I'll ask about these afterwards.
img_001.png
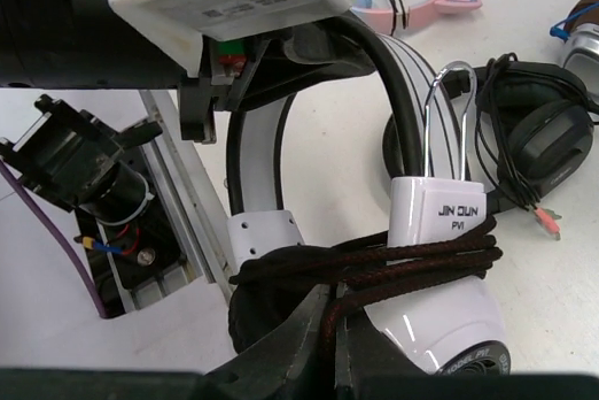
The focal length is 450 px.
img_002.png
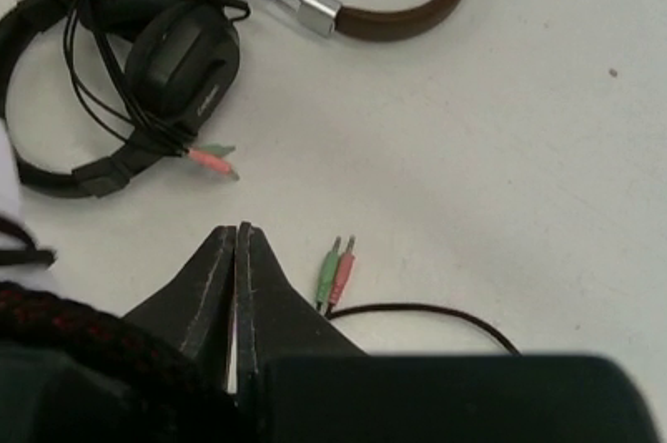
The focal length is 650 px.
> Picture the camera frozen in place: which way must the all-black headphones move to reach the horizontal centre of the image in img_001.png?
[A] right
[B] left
[B] left
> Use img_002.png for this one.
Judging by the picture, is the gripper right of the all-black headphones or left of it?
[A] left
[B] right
[B] right
